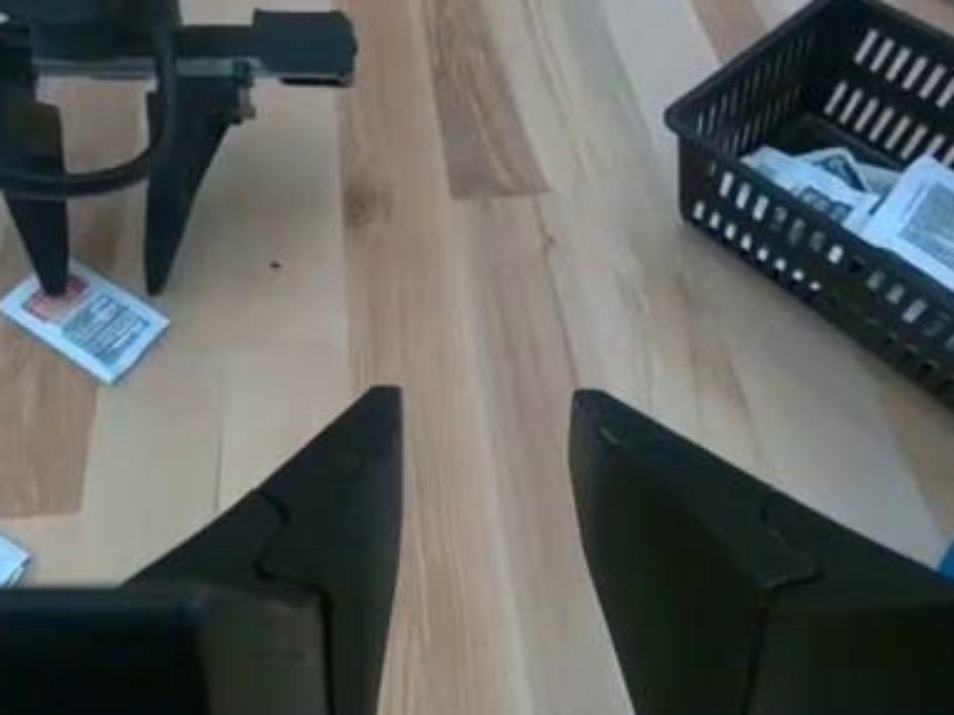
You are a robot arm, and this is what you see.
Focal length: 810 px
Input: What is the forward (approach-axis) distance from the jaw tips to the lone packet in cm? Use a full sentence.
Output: The forward distance from the fingertips along the gripper's axis to the lone packet is 16.7 cm.
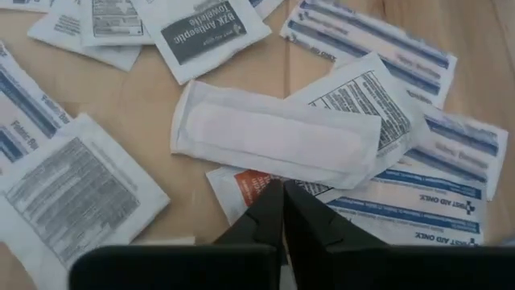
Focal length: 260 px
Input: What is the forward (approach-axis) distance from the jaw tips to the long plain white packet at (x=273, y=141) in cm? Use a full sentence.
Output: The forward distance from the fingertips along the gripper's axis to the long plain white packet at (x=273, y=141) is 1.6 cm.
